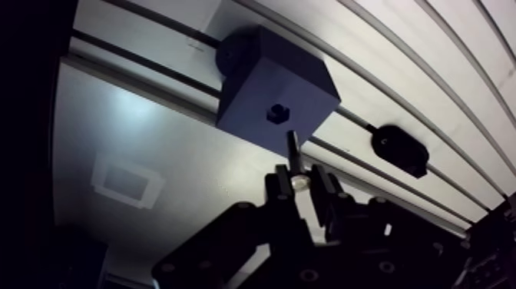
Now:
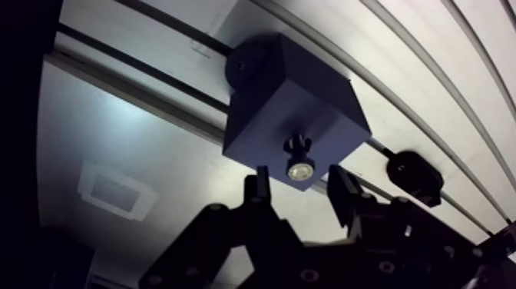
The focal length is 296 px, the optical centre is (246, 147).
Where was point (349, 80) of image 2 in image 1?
[323, 61]
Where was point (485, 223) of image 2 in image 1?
[480, 198]
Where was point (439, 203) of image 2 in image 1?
[425, 174]
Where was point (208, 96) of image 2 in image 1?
[204, 85]
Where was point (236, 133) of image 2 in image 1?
[224, 109]
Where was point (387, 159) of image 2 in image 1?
[371, 134]
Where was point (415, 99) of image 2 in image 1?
[387, 75]
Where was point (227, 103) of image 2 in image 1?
[219, 89]
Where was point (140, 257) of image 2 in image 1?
[151, 248]
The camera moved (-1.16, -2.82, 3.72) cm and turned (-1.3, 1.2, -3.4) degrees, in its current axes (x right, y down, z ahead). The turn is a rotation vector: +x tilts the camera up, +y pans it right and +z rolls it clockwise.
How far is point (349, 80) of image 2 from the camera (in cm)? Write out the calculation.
Same point in image 1: (323, 61)
Lens distortion: too large to triangulate
Estimated depth ≈ 23.3 cm
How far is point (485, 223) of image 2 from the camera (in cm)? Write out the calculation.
Same point in image 1: (480, 198)
Lens distortion: too large to triangulate
Estimated depth ≈ 41.0 cm
